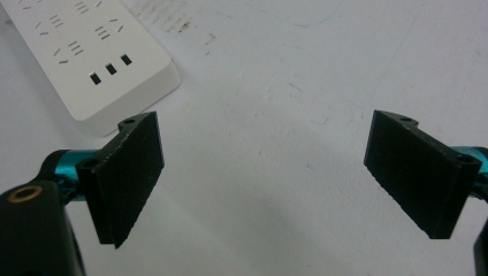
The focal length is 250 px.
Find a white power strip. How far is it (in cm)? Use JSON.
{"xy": [107, 66], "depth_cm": 20.1}
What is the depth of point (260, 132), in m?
0.20
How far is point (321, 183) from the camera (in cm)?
18.5
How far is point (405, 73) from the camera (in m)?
0.22
